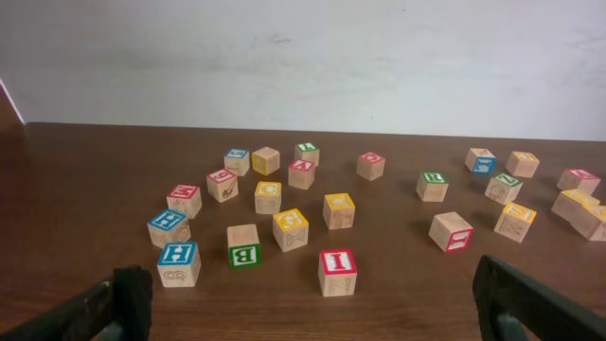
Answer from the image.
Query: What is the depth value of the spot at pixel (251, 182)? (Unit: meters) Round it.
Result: 0.45 meters.
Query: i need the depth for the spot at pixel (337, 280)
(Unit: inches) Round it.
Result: 11 inches.
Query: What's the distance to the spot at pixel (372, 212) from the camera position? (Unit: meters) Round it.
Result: 0.40 meters.
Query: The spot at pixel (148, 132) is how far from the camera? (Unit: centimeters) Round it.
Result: 60 centimeters.
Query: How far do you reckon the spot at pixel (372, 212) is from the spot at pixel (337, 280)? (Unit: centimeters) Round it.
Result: 15 centimeters.
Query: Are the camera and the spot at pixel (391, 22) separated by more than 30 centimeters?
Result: Yes.
